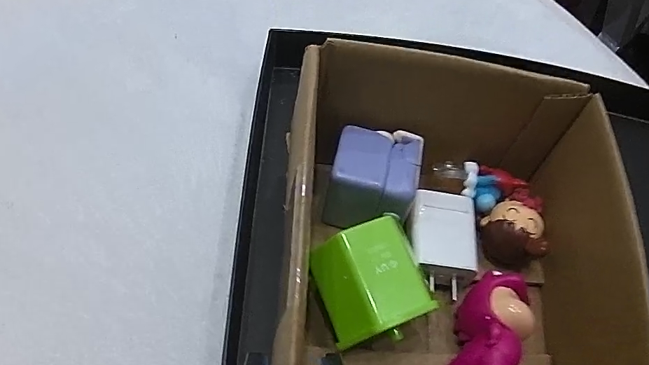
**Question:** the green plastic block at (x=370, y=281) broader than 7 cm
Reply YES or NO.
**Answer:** NO

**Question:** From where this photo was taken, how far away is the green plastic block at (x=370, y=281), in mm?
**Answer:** roughly 218 mm

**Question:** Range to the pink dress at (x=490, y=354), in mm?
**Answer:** roughly 222 mm

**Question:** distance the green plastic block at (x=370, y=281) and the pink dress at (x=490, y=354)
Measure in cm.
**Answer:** roughly 6.7 cm

